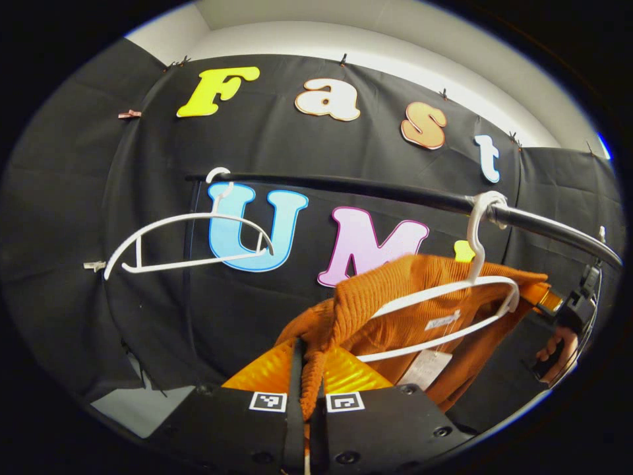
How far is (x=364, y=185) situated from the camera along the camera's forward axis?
202mm

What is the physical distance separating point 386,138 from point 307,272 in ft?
2.086

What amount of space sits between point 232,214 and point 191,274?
28.4 cm

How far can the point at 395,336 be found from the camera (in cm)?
15.9

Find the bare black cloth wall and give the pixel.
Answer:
(70,218)

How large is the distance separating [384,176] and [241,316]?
774 millimetres

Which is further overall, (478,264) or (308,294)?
(308,294)

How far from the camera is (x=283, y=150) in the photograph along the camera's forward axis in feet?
2.201

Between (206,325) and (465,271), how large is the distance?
0.837 m

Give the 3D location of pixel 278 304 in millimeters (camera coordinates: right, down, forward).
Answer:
(-126, 257, 669)

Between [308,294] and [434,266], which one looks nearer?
[434,266]

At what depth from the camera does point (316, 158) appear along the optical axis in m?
0.687

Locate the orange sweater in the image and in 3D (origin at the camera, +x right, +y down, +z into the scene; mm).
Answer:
(407, 316), at (78, 75, 155)

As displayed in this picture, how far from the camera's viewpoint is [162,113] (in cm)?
54.9

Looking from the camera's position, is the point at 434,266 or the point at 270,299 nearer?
the point at 434,266

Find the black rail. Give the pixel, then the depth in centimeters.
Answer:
(386, 192), 19.1 centimeters

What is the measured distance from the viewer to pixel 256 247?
2.061ft

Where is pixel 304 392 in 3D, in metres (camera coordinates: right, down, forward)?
(-0.004, 0.075, 0.067)

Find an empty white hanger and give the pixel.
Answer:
[185,235]

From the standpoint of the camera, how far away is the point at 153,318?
0.653 meters

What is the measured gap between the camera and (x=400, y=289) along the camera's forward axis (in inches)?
5.22
